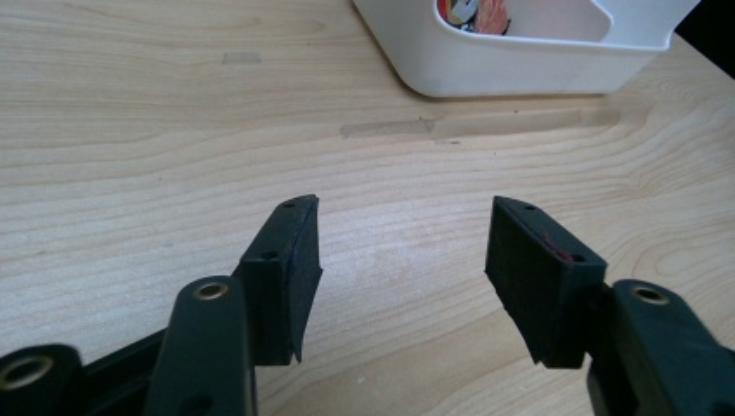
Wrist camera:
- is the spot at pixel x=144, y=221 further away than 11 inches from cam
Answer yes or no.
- No
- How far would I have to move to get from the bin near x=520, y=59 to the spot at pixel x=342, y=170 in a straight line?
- Approximately 13.2 centimetres
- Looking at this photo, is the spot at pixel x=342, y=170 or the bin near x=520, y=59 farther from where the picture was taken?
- The bin near x=520, y=59
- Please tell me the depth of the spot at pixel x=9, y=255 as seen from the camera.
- Approximately 12.2 centimetres
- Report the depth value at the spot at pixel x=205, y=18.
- Approximately 22.1 centimetres
